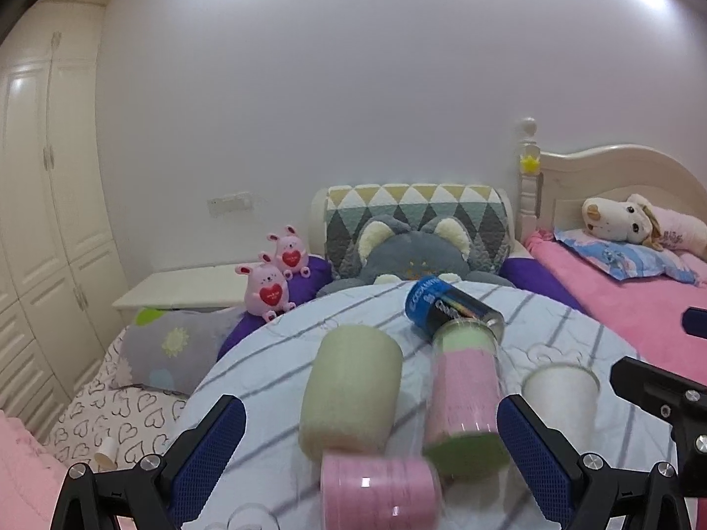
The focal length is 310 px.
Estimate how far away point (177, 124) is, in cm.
101.6
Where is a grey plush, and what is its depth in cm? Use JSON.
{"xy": [413, 255], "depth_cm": 90.0}
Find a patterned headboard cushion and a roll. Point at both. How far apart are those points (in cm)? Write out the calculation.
Patterned headboard cushion: pixel (475, 206), depth ≈ 99.4 cm
Roll: pixel (352, 389), depth ≈ 20.8 cm
Gap across the image ≈ 57.3 cm
Depth gap = 99.4 - 20.8 = 78.6 cm
Distance = √(gap across the image² + depth gap²) = √(57.3² + 78.6²) = 97.3 cm
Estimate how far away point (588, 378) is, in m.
0.187
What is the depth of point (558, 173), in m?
0.982
